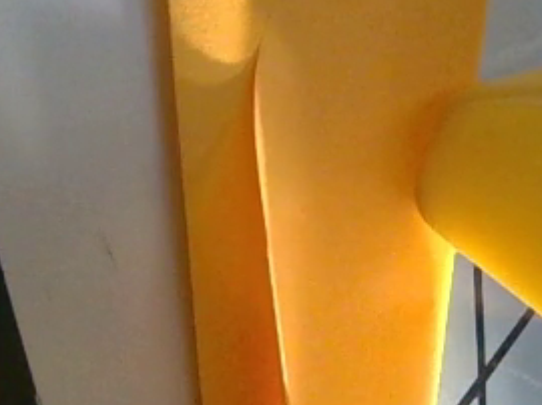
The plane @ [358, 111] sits 0.102 m from the camera.
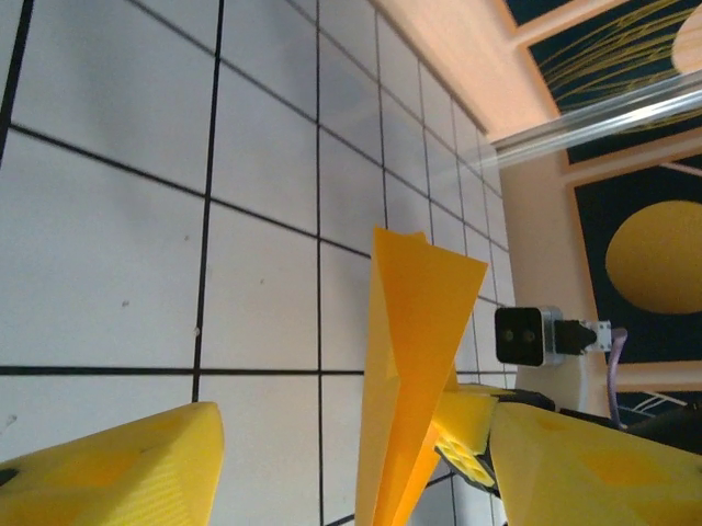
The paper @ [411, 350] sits 0.221 m from the camera.
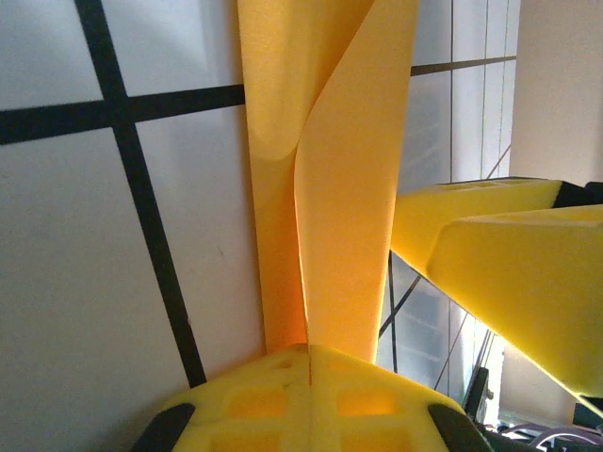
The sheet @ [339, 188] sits 0.094 m from the camera.
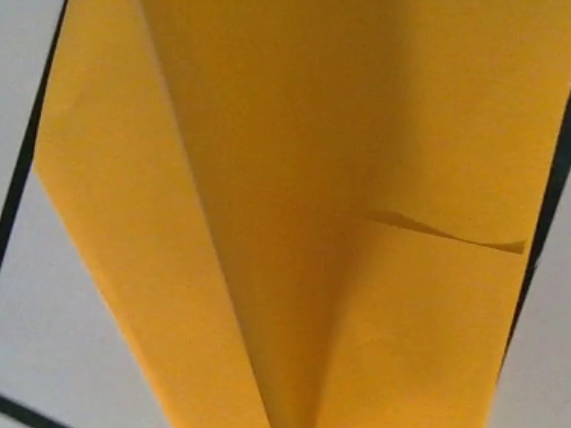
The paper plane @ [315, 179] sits 0.105 m from the camera.
